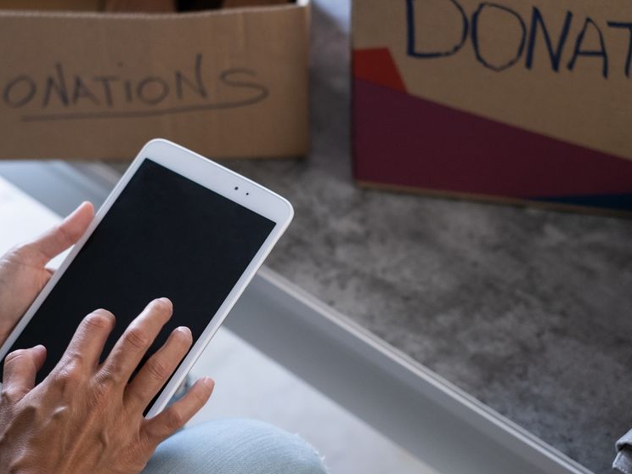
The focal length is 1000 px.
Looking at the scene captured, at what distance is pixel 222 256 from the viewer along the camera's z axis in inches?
27.9

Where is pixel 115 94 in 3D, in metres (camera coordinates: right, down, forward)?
(-0.17, -0.12, 0.83)

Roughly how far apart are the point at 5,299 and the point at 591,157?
1.52 ft

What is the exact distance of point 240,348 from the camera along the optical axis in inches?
57.0

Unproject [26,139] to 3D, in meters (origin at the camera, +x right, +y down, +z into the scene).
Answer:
(-0.25, -0.09, 0.86)

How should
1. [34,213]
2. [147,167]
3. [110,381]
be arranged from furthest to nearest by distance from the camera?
1. [34,213]
2. [147,167]
3. [110,381]

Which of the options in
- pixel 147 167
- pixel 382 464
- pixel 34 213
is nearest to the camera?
pixel 147 167

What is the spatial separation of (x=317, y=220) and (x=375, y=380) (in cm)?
16

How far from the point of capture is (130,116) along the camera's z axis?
85 cm

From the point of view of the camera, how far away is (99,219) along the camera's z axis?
2.45 ft

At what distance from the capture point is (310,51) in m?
1.03

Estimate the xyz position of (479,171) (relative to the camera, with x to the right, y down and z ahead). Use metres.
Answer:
(0.13, -0.05, 0.84)

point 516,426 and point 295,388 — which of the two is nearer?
point 516,426

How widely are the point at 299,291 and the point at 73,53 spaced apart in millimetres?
266

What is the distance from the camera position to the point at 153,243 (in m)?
0.72

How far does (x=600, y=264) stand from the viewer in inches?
32.2

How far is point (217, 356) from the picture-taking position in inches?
56.4

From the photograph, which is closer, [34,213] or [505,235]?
[505,235]

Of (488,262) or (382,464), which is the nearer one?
(488,262)

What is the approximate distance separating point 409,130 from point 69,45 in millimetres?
284

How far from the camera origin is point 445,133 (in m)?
0.82

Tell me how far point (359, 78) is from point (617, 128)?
0.20 meters

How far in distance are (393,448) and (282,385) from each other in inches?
7.1
